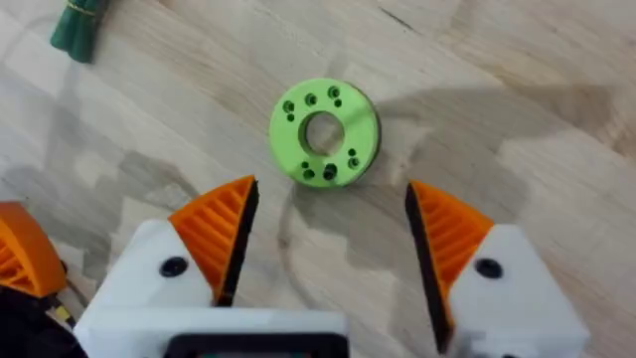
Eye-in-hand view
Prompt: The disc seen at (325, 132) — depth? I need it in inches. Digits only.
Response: 12.0

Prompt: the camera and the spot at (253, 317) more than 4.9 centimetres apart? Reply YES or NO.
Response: YES.

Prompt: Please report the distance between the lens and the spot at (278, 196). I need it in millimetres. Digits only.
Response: 324

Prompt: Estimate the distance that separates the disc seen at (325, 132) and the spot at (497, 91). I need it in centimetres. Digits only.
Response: 13.6

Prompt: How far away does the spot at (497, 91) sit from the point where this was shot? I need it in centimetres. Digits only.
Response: 27.5

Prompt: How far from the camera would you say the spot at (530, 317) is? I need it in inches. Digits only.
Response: 5.2

